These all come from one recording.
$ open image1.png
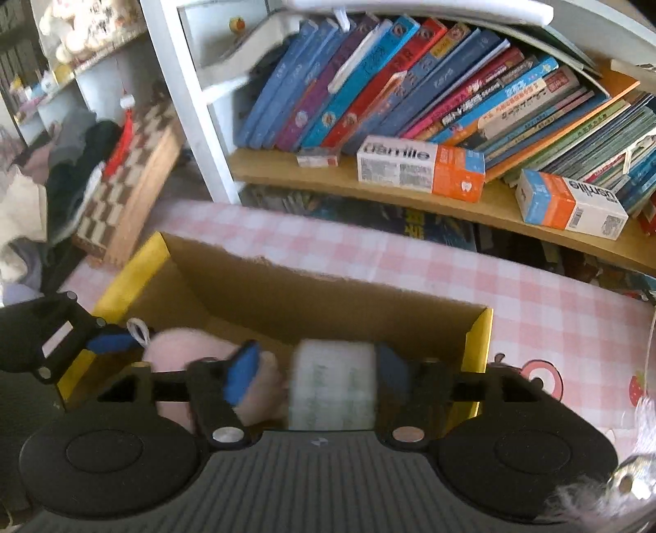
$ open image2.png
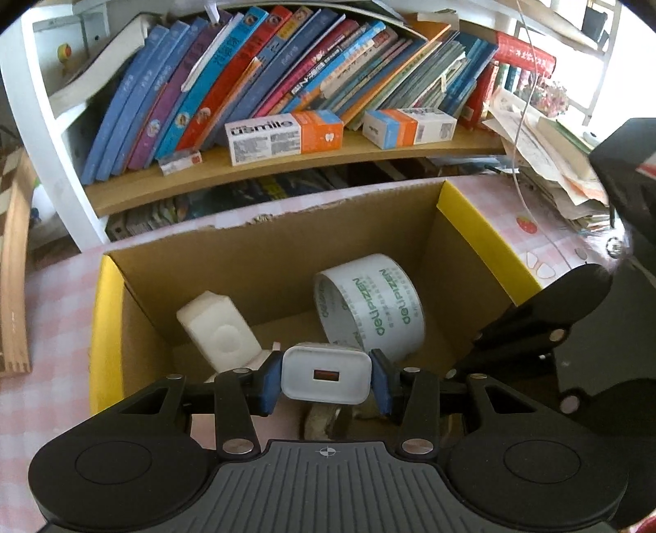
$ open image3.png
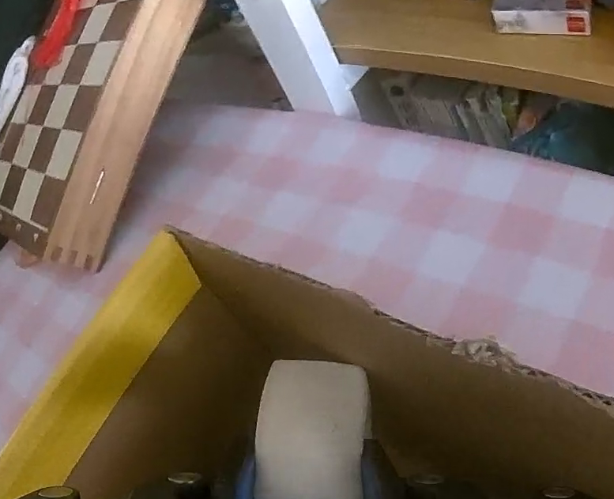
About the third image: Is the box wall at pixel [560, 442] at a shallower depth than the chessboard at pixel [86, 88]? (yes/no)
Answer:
yes
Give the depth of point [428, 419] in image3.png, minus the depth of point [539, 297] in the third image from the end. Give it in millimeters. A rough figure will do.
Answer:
-104 millimetres
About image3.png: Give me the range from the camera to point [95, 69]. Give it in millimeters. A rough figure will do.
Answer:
343 millimetres
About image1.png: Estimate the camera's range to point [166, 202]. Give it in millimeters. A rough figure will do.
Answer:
467 millimetres
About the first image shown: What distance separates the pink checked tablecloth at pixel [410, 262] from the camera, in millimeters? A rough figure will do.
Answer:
310 millimetres
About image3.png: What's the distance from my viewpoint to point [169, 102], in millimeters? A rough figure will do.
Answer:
466 millimetres
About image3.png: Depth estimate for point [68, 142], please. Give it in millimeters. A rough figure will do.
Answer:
340 millimetres
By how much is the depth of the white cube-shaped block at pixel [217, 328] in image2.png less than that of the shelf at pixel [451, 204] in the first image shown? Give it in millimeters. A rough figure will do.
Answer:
151 millimetres
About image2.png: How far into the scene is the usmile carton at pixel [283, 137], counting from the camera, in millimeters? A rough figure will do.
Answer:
335 millimetres
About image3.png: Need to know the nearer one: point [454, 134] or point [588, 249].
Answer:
point [588, 249]
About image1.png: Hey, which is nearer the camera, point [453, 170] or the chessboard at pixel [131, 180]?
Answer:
point [453, 170]
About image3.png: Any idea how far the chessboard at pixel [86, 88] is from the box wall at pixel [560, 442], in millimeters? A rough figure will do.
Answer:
331 millimetres
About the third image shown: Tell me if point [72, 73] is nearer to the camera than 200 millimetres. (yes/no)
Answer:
no
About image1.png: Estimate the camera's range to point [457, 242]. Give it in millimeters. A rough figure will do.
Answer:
408 millimetres
